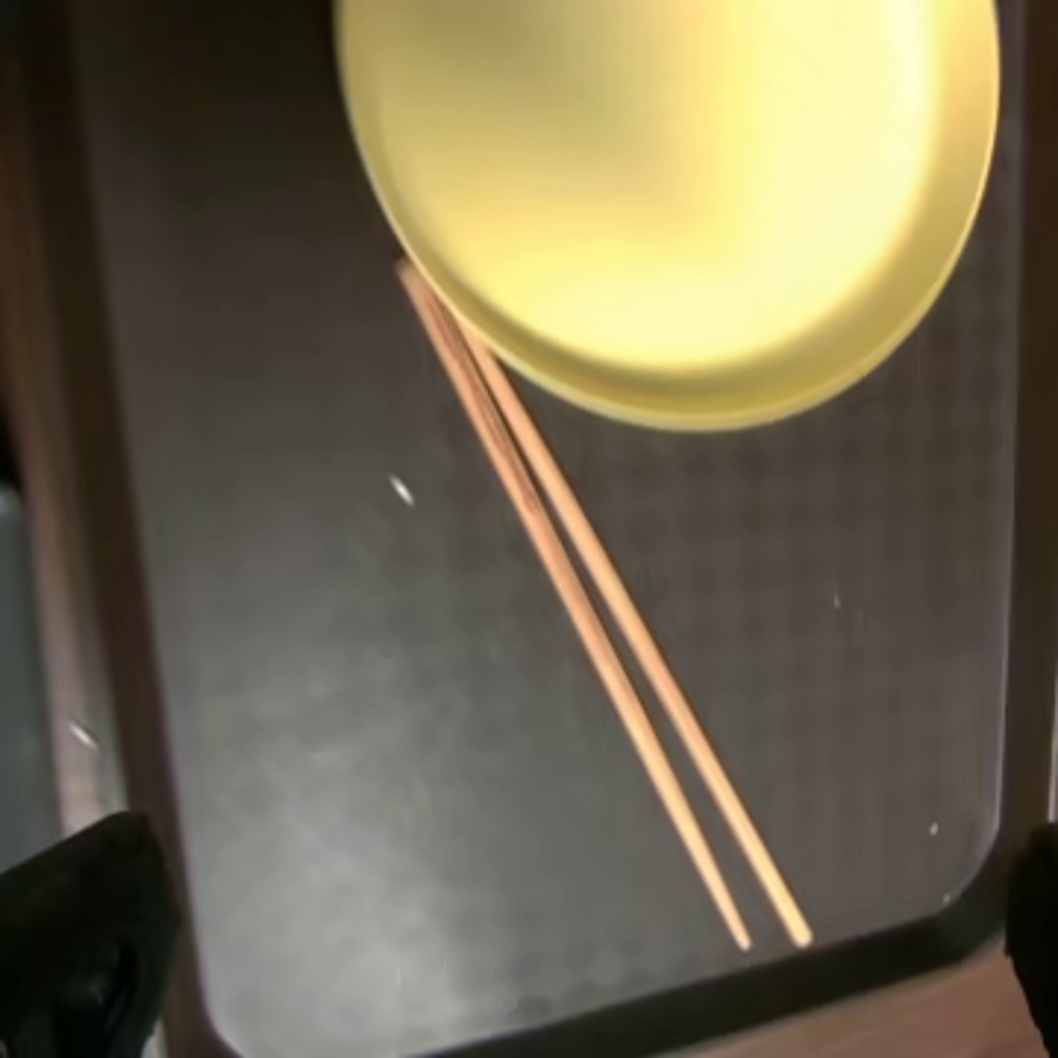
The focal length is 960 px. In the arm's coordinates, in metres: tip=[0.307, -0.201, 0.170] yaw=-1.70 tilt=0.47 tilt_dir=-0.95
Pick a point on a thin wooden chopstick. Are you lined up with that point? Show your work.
Thin wooden chopstick: pixel (439, 321)
Going straight down, the gripper lands at: (358, 565)
Gap right in the image ≈ 0.022 m
Gap up in the image ≈ 0.065 m
Image right, in the arm's axes = (cos(yaw), sin(yaw)) = (cos(-1.70), sin(-1.70)) = (-0.129, -0.992)
Image up, in the arm's axes = (-sin(yaw), cos(yaw)) = (0.992, -0.129)
Move = gap right × image right + gap up × image up = 0.022 × (-0.129, -0.992) + 0.065 × (0.992, -0.129) = (0.062, -0.030) m
New position = tip + move = (0.307, -0.201) + (0.062, -0.030) = (0.369, -0.231) m
Distance to move = √(0.062² + (-0.030)²) = 0.069 m
Lined up (within 0.02 m)? 0.069 ≥ 0.02, so no
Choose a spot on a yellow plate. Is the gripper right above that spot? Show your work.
Yellow plate: pixel (680, 171)
Going straight down, the gripper lands at: (358, 565)
Gap right in the image ≈ 0.089 m
Gap up in the image ≈ 0.109 m
Image right, in the arm's axes = (cos(yaw), sin(yaw)) = (cos(-1.70), sin(-1.70)) = (-0.129, -0.992)
Image up, in the arm's axes = (-sin(yaw), cos(yaw)) = (0.992, -0.129)
Move = gap right × image right + gap up × image up = 0.089 × (-0.129, -0.992) + 0.109 × (0.992, -0.129) = (0.097, -0.102) m
New position = tip + move = (0.307, -0.201) + (0.097, -0.102) = (0.404, -0.303) m
Distance to move = √(0.097² + (-0.102)²) = 0.141 m
Lined up (within 0.02 m)? 0.141 ≥ 0.02, so no
